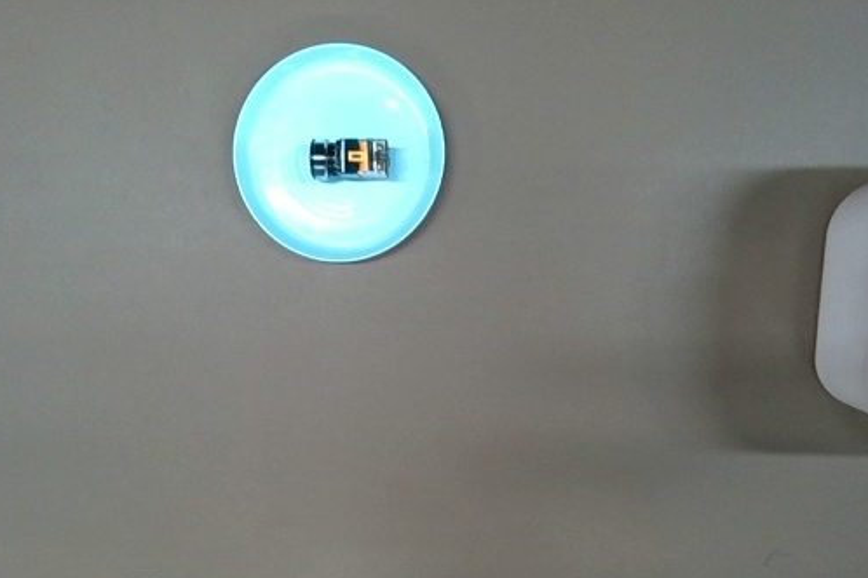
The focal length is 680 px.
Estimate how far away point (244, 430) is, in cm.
64.3
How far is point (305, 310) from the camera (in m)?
0.625
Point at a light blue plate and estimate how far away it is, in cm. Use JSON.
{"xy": [335, 89], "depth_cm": 59.1}
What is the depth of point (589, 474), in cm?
63.6
